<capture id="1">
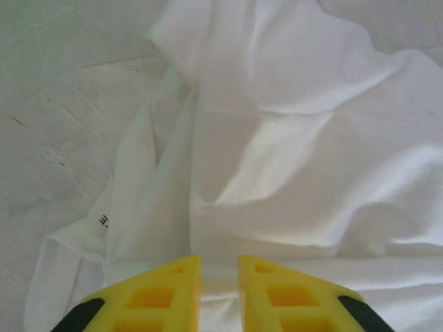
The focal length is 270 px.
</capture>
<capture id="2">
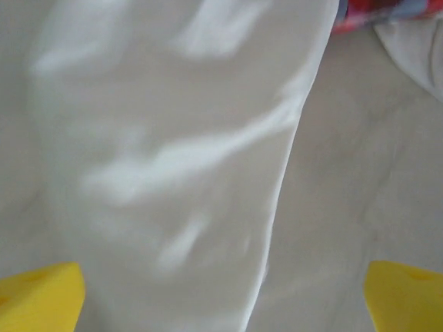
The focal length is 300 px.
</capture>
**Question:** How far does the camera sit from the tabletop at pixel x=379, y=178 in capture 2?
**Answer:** 8.2 in

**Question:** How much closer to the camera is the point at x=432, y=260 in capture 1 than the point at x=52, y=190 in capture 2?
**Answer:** 1.8 in

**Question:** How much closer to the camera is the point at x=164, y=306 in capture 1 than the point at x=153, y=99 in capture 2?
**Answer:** 4.2 in

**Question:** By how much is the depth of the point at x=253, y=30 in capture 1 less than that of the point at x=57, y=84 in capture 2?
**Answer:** 2.1 in

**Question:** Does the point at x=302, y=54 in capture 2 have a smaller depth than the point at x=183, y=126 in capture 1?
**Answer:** no

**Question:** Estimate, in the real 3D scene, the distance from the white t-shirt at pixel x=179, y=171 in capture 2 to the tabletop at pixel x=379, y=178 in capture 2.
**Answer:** 5.4 in

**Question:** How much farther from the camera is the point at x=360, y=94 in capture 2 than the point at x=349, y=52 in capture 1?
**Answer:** 3.1 in

